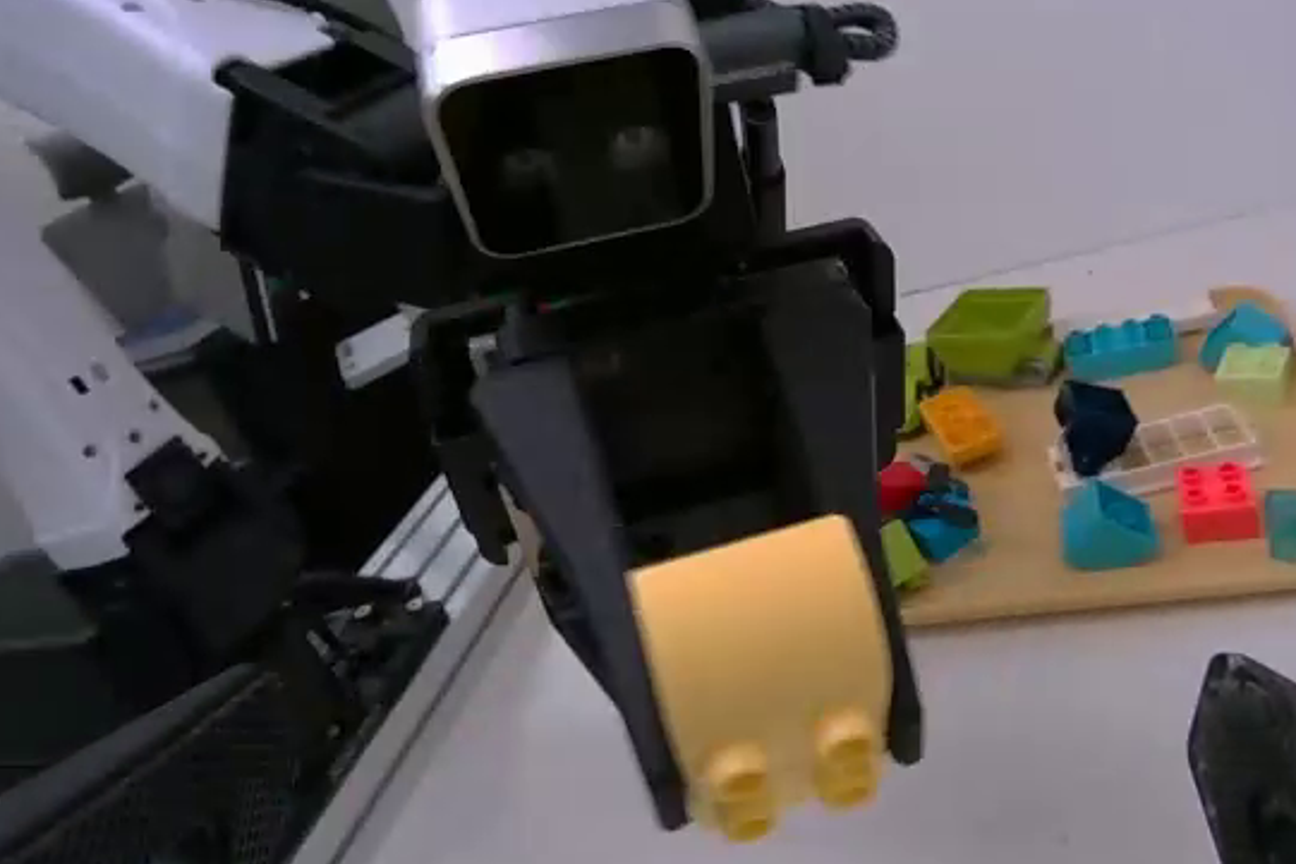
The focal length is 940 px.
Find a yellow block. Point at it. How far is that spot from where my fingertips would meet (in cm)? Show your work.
Where the fingertips would meet: at (737, 712), depth ~ 9.5 cm
Yellow block: at (762, 625), depth ~ 12.8 cm
Forward = object depth - fingertip depth = 12.8 - 9.5 = 3.3 cm
Right of the fingertips ~ 0.4 cm
Down from the fingertips ~ 0.0 cm
Distance = sqrt(forward**2 + right**2 + down**2) = sqrt(3.3**2 + 0.4**2 + 0.0**2) = 3.3 cm
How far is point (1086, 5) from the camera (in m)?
0.663
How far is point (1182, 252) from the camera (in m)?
0.688
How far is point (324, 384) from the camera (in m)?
1.176
